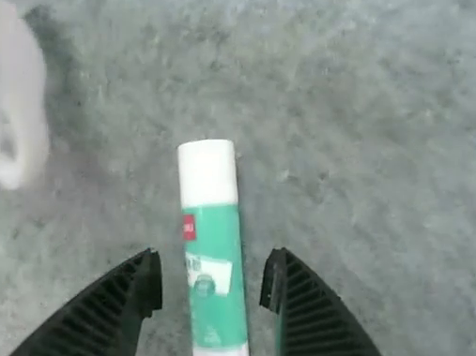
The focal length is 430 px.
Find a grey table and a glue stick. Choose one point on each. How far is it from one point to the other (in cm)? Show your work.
Grey table: pixel (385, 101), depth ≈ 14.8 cm
Glue stick: pixel (210, 205), depth ≈ 14.5 cm
Difference in the image plane ≈ 7.0 cm
Depth difference = 14.8 − 14.5 = 0.3 cm
Total distance = √(difference in the image plane² + depth difference²) = √(7.0² + 0.3²) = 7.0 cm
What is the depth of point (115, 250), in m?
0.169
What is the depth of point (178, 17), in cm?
16.3
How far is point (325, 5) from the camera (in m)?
0.152
